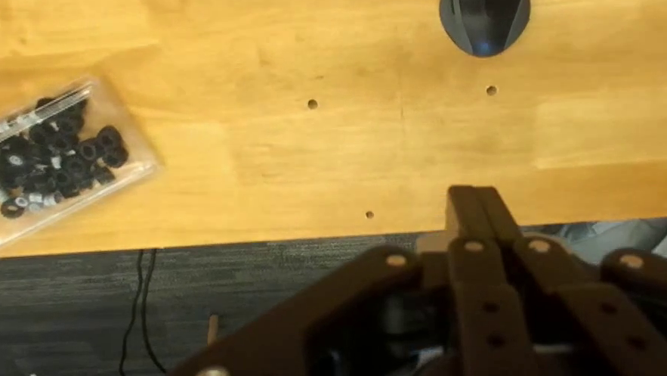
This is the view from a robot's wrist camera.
Question: What distance separates the spot at (x=138, y=121) from the camera?
A) 52.7 centimeters
B) 94.3 centimeters
C) 168.7 centimeters
Answer: A

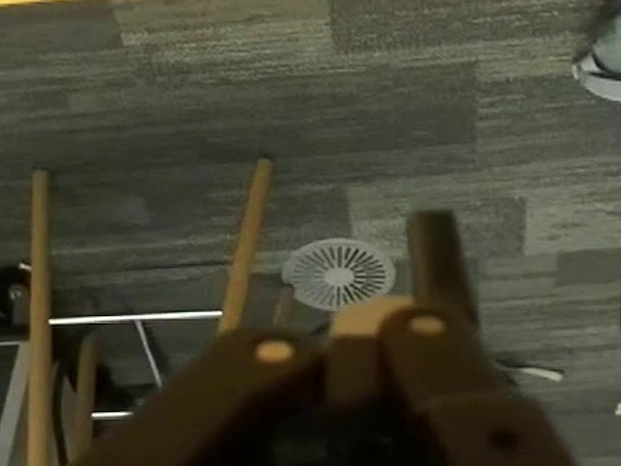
Question: What distance separates the spot at (x=398, y=422) from the camera?
A) 34.2 centimeters
B) 6.9 centimeters
C) 20.0 centimeters
D) 11.7 centimeters
Answer: D

